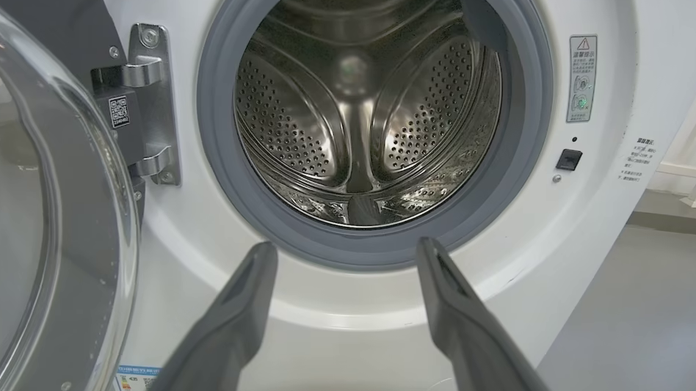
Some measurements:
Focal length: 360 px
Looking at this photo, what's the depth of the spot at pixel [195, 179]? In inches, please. 13.0 in
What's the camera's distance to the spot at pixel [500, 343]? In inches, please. 2.9 in
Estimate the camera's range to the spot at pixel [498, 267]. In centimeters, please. 42.0 cm
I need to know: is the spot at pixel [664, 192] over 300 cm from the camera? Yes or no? no
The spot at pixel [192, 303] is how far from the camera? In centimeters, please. 38.7 cm
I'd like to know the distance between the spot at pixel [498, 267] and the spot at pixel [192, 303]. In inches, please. 13.2 in
